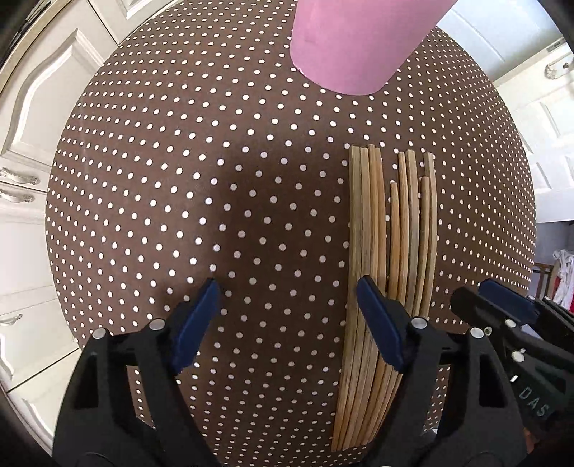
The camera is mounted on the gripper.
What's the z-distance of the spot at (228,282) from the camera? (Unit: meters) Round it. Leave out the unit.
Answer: 0.13
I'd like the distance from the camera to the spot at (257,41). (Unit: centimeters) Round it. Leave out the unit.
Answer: 14
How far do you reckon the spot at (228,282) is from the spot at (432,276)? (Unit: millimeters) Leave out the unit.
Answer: 142
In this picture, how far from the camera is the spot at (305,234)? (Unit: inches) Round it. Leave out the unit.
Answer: 5
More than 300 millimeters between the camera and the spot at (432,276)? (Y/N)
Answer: N
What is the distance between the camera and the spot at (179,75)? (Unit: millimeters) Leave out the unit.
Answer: 129
